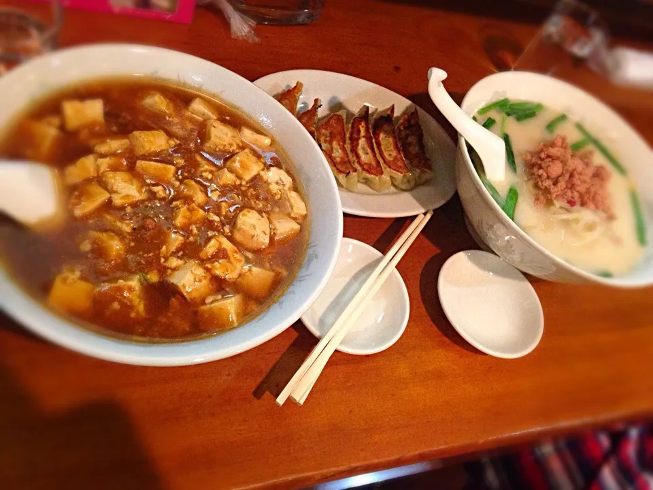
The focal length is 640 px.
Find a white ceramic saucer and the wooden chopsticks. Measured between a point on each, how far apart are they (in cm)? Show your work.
White ceramic saucer: pixel (376, 313), depth: about 52.0 cm
Wooden chopsticks: pixel (349, 317), depth: about 49.1 cm
Gap in the image plane: about 2.3 cm
Depth gap = 52.0 - 49.1 = 2.9 cm
Distance = sqrt(gap in the image plane^2 + depth gap^2) = sqrt(2.3^2 + 2.9^2) = 3.7 cm
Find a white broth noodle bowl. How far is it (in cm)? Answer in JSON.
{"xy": [558, 214], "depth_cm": 54.2}
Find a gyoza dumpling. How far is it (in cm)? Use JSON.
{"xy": [392, 151], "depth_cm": 60.1}
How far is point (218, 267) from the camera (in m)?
0.453
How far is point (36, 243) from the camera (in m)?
0.405
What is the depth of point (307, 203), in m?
0.505
